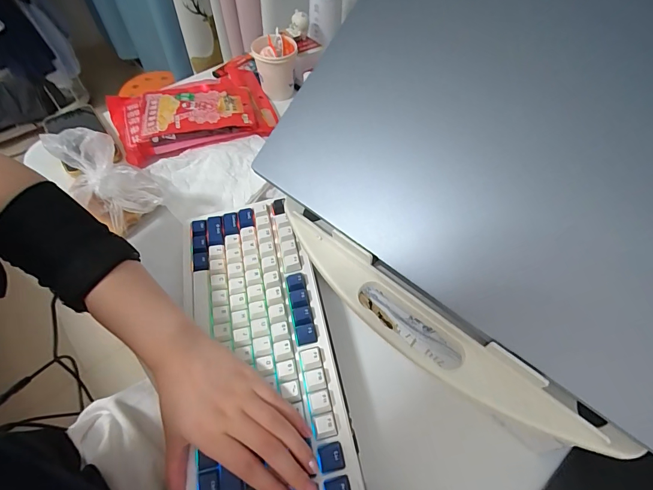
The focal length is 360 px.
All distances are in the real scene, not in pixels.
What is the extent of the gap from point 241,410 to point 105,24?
6.027 ft

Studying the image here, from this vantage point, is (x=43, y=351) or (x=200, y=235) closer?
(x=200, y=235)

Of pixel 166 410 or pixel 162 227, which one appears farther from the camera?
pixel 162 227

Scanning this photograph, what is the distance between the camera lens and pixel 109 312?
289mm

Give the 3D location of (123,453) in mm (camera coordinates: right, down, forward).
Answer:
(-262, 269, 462)

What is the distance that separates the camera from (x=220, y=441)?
10.68 inches

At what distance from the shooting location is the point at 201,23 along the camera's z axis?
2.794 feet

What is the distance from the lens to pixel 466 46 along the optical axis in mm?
347

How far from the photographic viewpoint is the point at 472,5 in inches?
12.52

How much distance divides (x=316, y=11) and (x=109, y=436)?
2.350 feet

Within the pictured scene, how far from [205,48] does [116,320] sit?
2.803 ft

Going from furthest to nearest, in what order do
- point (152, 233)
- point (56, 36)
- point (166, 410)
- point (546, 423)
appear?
point (56, 36) > point (152, 233) > point (166, 410) > point (546, 423)

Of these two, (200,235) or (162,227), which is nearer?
(200,235)

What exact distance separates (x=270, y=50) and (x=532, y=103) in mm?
375

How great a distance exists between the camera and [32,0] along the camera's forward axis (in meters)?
1.281

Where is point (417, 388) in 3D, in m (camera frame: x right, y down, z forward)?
(0.092, 0.144, 0.358)

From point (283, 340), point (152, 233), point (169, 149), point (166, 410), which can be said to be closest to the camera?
point (166, 410)

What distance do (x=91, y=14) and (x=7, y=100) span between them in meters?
0.499

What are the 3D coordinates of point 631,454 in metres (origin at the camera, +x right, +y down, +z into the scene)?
(0.164, 0.113, 0.192)

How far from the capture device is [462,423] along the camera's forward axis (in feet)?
1.114

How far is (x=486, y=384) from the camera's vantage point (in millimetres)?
210

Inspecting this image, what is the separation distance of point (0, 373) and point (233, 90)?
0.504m

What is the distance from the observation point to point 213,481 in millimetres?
284
